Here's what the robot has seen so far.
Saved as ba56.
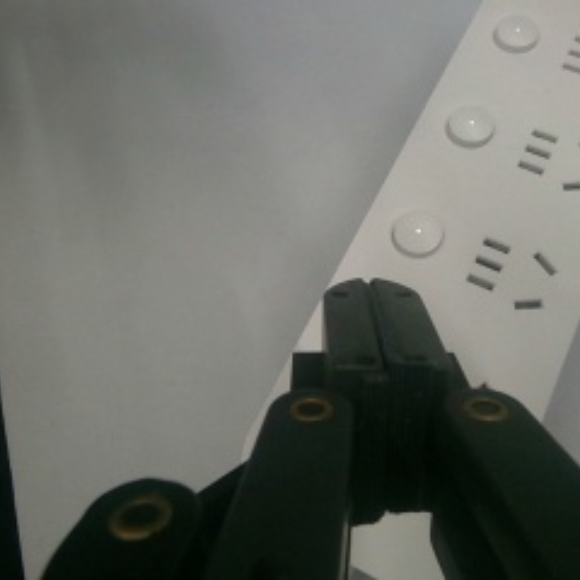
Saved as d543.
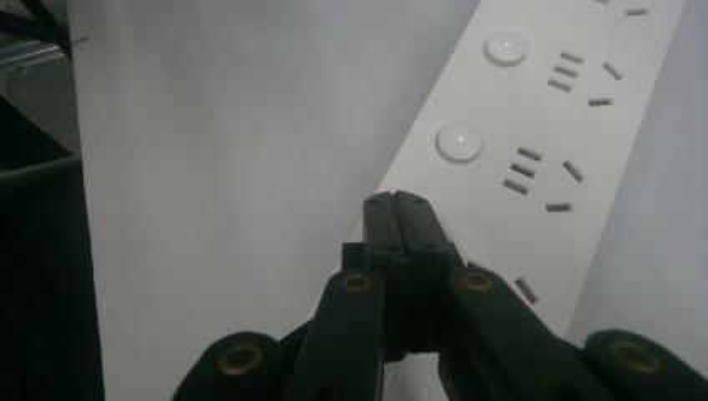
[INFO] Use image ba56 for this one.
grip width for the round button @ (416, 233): 0.015 metres
